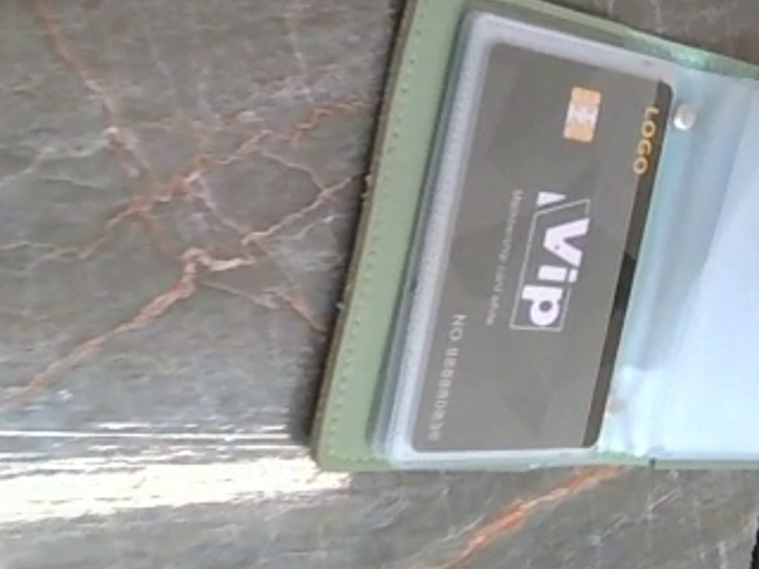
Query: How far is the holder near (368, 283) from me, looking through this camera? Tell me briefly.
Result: 189 mm from the camera.
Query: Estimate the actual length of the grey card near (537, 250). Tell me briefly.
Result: Approximately 85 mm.
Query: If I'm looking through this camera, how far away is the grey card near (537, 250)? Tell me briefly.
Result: About 200 mm.
